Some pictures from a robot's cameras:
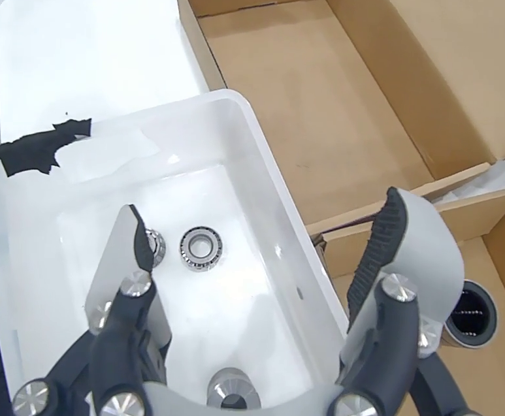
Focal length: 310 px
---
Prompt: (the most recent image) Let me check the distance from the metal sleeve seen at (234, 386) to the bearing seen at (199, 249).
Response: About 4.6 inches.

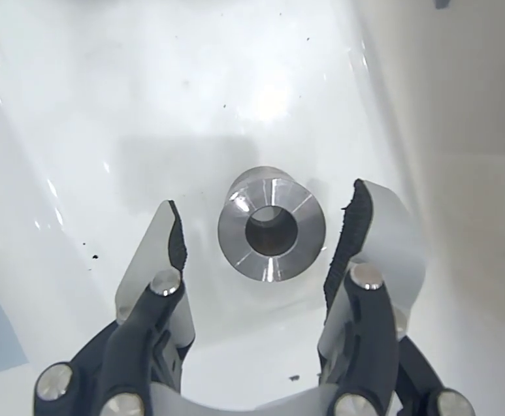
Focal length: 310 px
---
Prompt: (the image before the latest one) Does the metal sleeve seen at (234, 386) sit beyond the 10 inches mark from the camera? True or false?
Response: False.

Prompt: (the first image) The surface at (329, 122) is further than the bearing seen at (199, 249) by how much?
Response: About 2.3 inches.

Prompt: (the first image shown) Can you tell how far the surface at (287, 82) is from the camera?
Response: About 14.0 inches.

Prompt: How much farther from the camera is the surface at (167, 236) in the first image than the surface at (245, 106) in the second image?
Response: 5.7 inches.

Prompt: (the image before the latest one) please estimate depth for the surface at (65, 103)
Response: About 12.9 inches.

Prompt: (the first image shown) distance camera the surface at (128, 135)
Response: About 9.2 inches.

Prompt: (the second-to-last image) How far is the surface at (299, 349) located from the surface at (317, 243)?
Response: About 3.9 inches.

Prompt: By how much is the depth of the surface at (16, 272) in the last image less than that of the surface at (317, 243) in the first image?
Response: 3.1 inches.

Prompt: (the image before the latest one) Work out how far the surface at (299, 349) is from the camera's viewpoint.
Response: About 10.7 inches.

